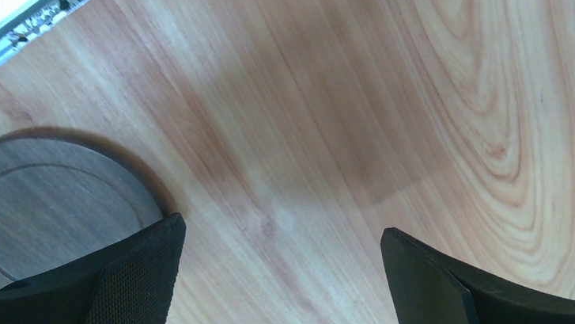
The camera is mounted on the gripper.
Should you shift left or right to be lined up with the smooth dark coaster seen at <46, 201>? Left.
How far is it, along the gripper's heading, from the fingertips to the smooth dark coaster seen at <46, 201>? 0.6 cm.
